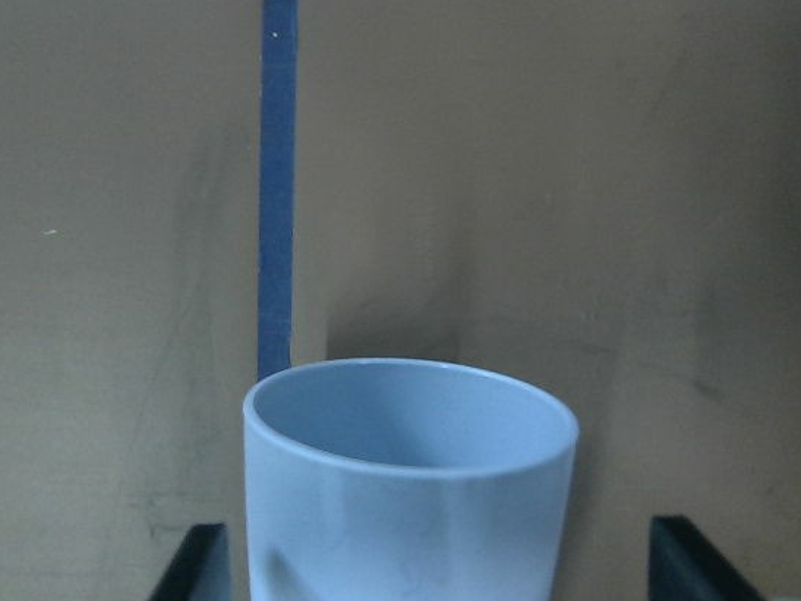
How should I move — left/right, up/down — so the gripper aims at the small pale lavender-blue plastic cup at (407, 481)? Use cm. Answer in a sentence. To point right at the small pale lavender-blue plastic cup at (407, 481), I need to shift 0.7 centimetres left and 2.4 centimetres up.
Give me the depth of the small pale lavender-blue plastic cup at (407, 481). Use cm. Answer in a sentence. The small pale lavender-blue plastic cup at (407, 481) lies at roughly 12.9 centimetres from the camera.
